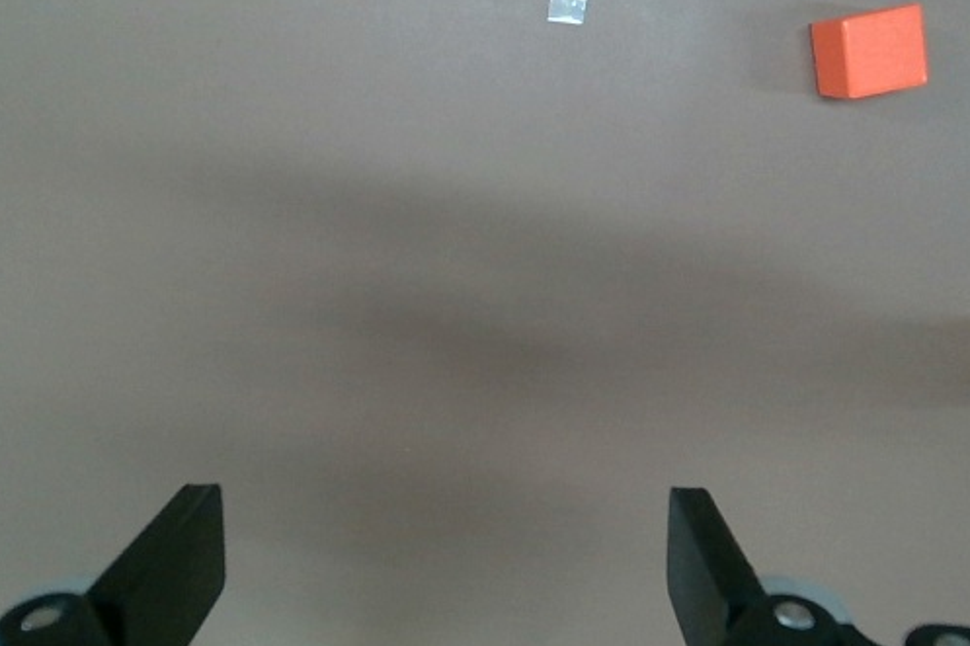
Aligning with the orange cube at 869,53. Lateral correction? Vertical correction (inches)? Answer in JSON. Use signs: + is right and up. -> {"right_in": 9.5, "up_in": 5.4}
If the hand keeps moving straight where it points, how far until the fingertips are level with the orange cube at 869,53 (inches)? Answer in JSON. -> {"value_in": 12.4}
